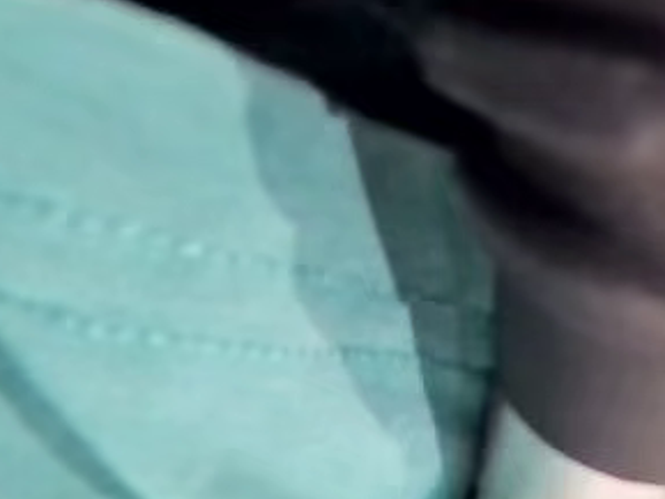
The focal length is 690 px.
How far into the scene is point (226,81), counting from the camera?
About 7.2 centimetres

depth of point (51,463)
About 8.5 centimetres

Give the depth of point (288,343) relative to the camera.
About 7.5 centimetres

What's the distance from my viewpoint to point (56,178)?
About 7.5 centimetres

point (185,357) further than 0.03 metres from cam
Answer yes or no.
Yes

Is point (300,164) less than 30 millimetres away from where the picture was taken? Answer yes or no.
No

